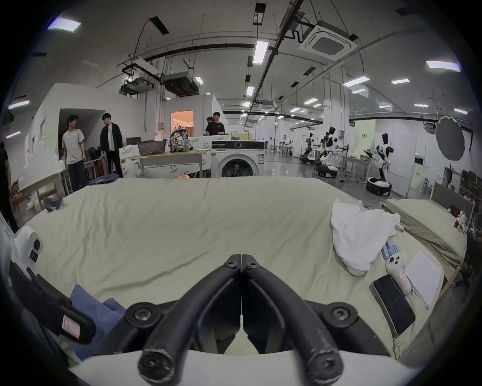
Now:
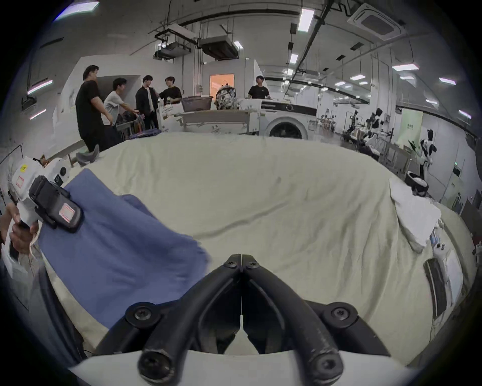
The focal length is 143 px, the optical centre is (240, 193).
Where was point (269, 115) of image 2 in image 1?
[220, 154]
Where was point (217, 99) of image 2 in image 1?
[171, 142]
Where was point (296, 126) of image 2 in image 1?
[246, 161]
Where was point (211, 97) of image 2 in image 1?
[165, 140]
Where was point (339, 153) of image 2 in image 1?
[285, 184]
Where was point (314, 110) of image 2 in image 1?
[263, 143]
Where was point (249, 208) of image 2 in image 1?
[173, 261]
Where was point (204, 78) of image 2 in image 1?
[165, 115]
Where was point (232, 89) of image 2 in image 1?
[185, 131]
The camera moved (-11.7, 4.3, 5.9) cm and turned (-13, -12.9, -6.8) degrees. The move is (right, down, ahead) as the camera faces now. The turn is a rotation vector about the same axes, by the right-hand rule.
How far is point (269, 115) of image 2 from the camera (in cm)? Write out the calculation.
Match in image 1: (220, 154)
Lens distortion: too large to triangulate
Estimated depth ≈ 128.0 cm
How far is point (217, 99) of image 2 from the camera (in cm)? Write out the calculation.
Match in image 1: (171, 142)
Lens distortion: too large to triangulate
Estimated depth ≈ 129.1 cm
